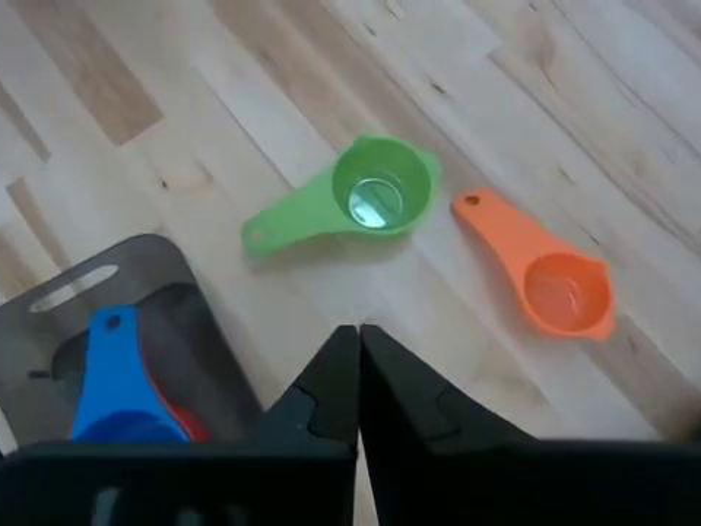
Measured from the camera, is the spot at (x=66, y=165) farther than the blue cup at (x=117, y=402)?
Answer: yep
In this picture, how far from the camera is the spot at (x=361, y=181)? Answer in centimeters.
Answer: 35.8
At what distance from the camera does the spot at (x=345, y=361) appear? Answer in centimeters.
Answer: 8.3
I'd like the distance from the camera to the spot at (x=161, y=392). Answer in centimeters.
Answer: 31.8
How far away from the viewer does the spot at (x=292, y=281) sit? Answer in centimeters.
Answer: 34.5
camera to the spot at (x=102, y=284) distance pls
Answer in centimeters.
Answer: 33.4
